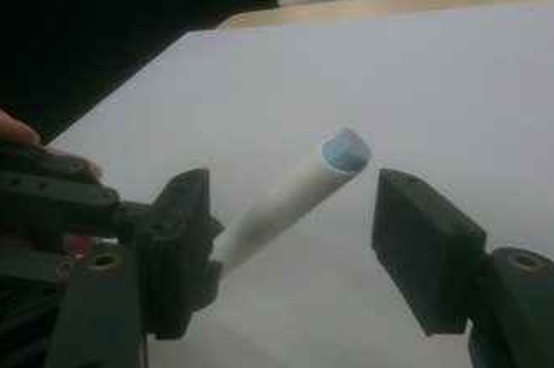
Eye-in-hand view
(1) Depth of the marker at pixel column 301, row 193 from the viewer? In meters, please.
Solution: Looks like 0.099m.
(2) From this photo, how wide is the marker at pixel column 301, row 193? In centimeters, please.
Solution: That'd be about 1.2cm.
